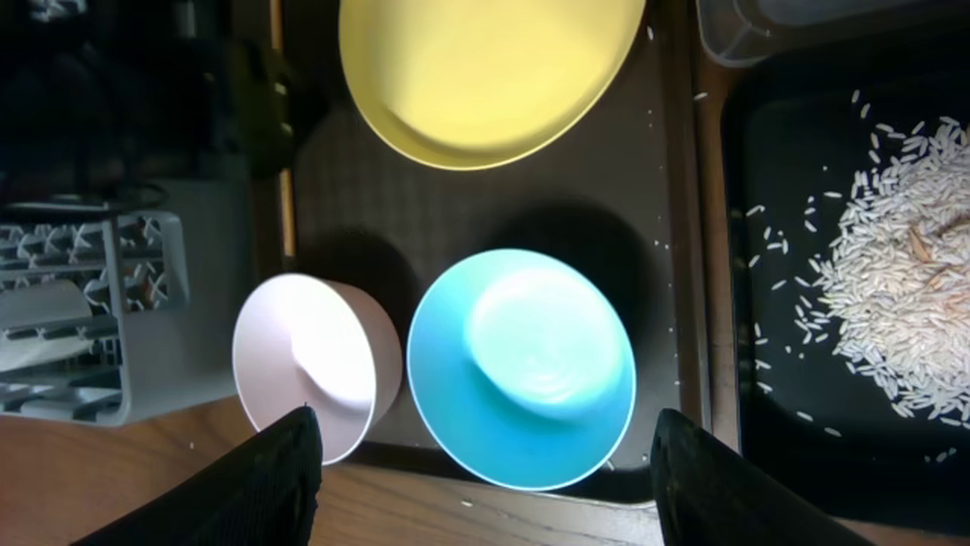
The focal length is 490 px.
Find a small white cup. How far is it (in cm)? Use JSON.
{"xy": [319, 358], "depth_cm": 35.0}
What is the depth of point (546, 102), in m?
0.27
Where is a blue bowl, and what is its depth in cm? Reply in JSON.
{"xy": [520, 354], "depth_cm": 28.1}
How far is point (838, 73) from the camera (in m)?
0.21
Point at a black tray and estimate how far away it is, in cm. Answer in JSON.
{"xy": [591, 203], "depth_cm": 26.6}
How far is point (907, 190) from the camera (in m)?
0.21
